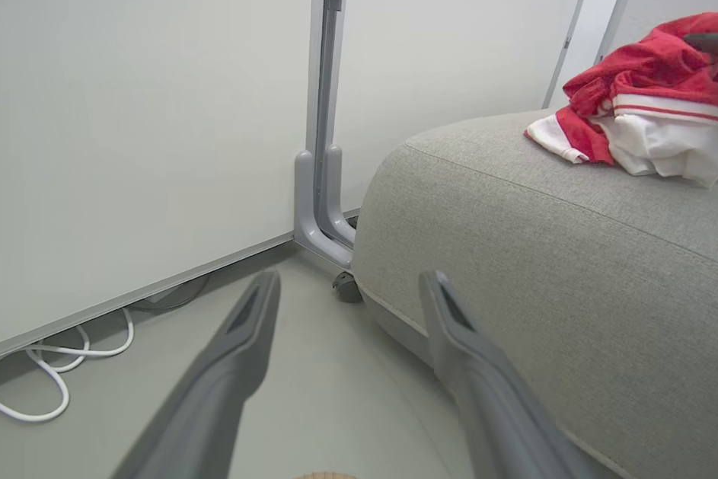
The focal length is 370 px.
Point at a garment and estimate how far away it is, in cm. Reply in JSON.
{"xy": [667, 116], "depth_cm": 32.1}
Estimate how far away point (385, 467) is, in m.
0.46
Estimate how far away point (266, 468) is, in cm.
43.8
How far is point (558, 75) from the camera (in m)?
1.34
